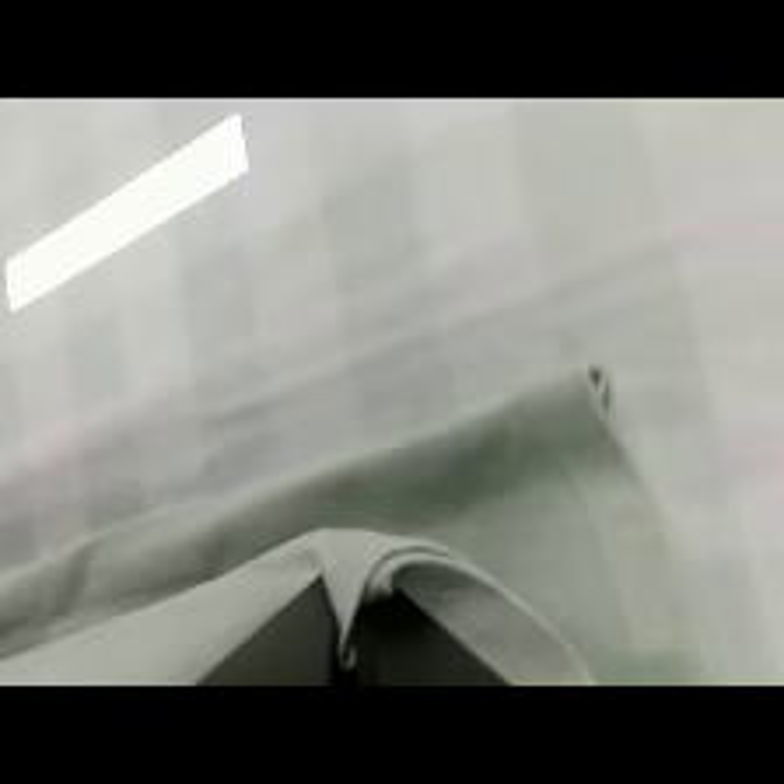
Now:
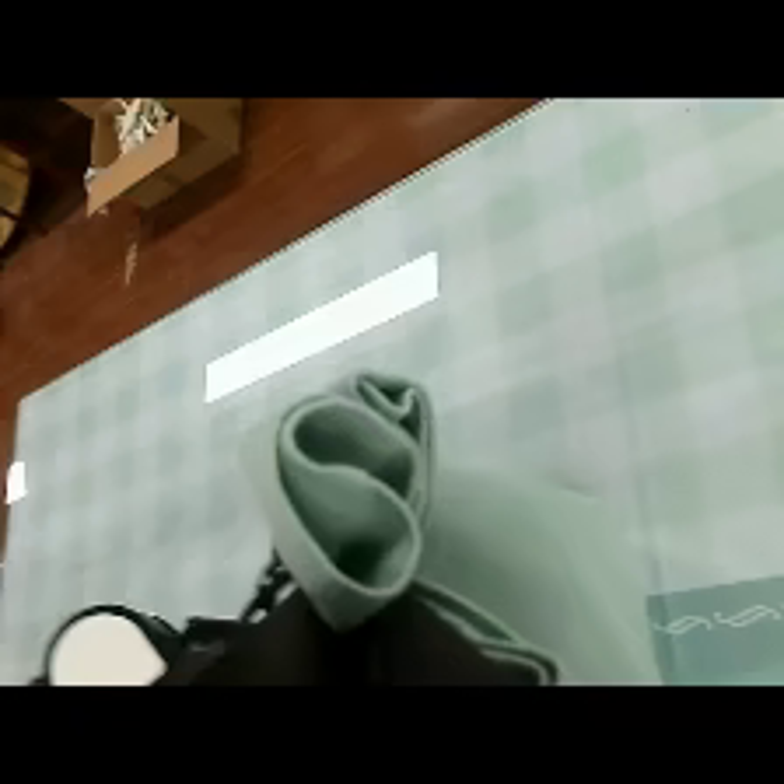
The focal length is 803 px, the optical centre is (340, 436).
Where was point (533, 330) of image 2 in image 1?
[115, 419]
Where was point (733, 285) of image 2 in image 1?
[343, 378]
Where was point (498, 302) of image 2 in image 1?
[75, 368]
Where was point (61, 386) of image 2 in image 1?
out of view
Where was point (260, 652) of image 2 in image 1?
on the gripper
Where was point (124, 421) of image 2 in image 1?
out of view
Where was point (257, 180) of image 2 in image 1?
out of view
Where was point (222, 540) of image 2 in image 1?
out of view
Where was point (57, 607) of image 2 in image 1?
out of view
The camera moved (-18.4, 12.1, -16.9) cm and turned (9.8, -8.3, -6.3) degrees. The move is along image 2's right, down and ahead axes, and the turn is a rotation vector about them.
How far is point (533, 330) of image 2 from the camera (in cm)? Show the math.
In image 1: (115, 419)
Lens distortion: small
Corrected for the turn = (115, 419) rotated by (-9.8, 8.3, 6.3) degrees = (231, 538)
Disparity in x = 231 - 533 = -302 px
Pixels from centre = 231 - 340 = -109 px
Depth = (focal length × move right - pixels from centre × move ahead) / disparity = (803 × (-18.4) - (-109) × (-16.9)) / (-302) = (-14775.2 - 1842.1) / (-302) = -16617.3 / (-302) = 55.0 cm
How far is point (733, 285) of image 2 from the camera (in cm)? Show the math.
In image 1: (343, 378)
Lens distortion: small
Corrected for the turn = (343, 378) rotated by (-9.8, 8.3, 6.3) degrees = (459, 523)
Disparity in x = 459 - 733 = -274 px
Pixels from centre = 459 - 340 = 119 px
Depth = (focal length × move right - pixels from centre × move ahead) / disparity = (803 × (-18.4) - 119 × (-16.9)) / (-274) = (-14775.2 - (-2011.1)) / (-274) = -12764.1 / (-274) = 46.6 cm
